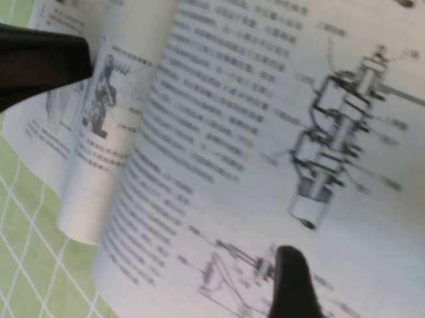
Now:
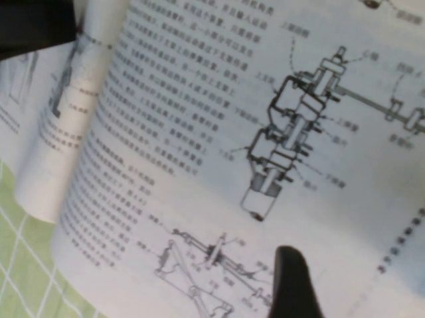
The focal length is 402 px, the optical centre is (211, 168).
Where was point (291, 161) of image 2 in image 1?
[340, 164]
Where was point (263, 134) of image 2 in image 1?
[306, 136]
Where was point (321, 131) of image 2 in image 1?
[368, 131]
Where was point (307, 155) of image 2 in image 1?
[357, 156]
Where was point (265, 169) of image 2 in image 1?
[312, 173]
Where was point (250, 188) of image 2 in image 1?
[298, 194]
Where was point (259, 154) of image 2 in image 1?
[304, 157]
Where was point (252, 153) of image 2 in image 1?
[297, 156]
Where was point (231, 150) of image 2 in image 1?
[273, 154]
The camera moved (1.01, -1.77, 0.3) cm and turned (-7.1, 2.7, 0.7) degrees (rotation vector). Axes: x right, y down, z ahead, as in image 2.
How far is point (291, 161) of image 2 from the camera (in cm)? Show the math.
Same point in image 1: (340, 164)
Lens distortion: small
With the camera's turn undone = (340, 164) rotated by (7.1, -2.7, -0.7) degrees = (320, 113)
Disparity in y = 113 - 161 = -48 px
Pixels from centre = 113 - 168 = -55 px
Depth = (focal length × move down - pixels from centre × move ahead) / disparity = (402 × (-1.77) - (-55) × 0.3) / (-48) = (-711.54 - (-16.5)) / (-48) = -695.04 / (-48) = 14.5 cm
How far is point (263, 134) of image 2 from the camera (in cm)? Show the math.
Same point in image 1: (306, 136)
Lens distortion: small
With the camera's turn undone = (306, 136) rotated by (7.1, -2.7, -0.7) degrees = (287, 85)
Disparity in y = 85 - 134 = -49 px
Pixels from centre = 85 - 168 = -83 px
Depth = (focal length × move down - pixels from centre × move ahead) / disparity = (402 × (-1.77) - (-83) × 0.3) / (-49) = (-711.54 - (-24.9)) / (-49) = -686.64 / (-49) = 14.0 cm
